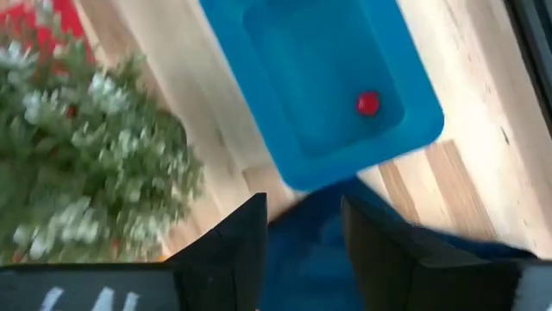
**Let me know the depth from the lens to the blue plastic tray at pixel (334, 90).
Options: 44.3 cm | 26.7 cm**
26.7 cm

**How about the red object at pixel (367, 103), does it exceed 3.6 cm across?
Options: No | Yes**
No

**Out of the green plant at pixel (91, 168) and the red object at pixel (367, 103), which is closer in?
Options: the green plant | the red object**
the green plant

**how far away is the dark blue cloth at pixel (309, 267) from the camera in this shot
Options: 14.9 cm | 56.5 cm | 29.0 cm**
29.0 cm

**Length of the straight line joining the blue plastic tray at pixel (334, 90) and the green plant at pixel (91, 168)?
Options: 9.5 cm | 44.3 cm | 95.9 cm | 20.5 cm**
20.5 cm

